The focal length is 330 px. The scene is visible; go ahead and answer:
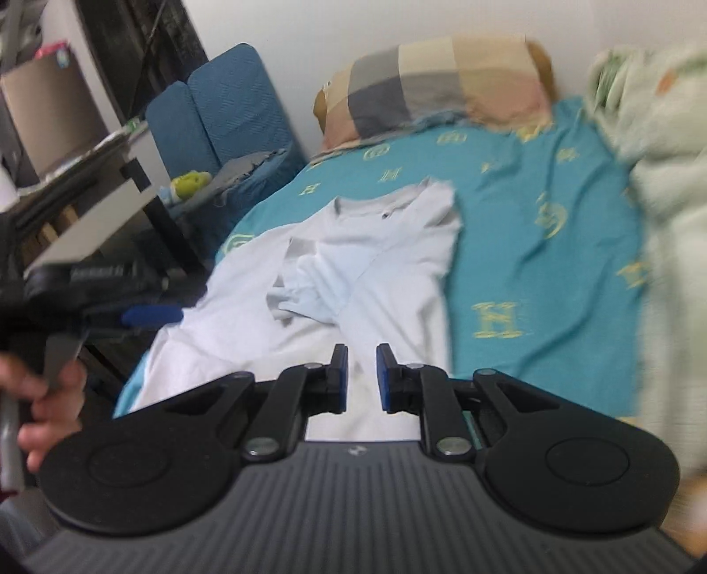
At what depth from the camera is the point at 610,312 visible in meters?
0.256

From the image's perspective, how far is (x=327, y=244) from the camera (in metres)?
0.479

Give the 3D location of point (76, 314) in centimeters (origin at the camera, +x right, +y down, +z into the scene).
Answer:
(-16.5, 2.3, 13.9)

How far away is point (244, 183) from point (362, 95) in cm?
47.6

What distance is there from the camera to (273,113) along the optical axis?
1230mm

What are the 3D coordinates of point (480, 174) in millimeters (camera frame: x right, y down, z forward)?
(221, -182, 547)

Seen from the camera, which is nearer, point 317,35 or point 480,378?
point 480,378

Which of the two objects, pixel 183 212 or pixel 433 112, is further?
pixel 183 212

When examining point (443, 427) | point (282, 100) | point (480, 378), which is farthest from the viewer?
point (282, 100)

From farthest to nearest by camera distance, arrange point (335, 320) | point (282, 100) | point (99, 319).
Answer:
1. point (282, 100)
2. point (335, 320)
3. point (99, 319)

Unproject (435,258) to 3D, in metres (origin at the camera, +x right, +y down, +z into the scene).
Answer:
(0.085, -0.019, 0.361)

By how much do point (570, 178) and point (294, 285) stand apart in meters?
0.471

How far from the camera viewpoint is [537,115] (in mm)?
673

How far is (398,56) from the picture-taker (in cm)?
86.4

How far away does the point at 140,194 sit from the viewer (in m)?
0.727

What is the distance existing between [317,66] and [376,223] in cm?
95.1

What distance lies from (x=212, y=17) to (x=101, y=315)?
150.6 cm

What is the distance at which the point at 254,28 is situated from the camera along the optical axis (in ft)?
3.348

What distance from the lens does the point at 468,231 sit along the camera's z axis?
42.3 centimetres

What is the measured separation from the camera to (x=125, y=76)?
4.270ft

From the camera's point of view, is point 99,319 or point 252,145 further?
point 252,145

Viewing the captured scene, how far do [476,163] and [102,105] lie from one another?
2.209 meters

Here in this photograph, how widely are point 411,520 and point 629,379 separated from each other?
0.909ft
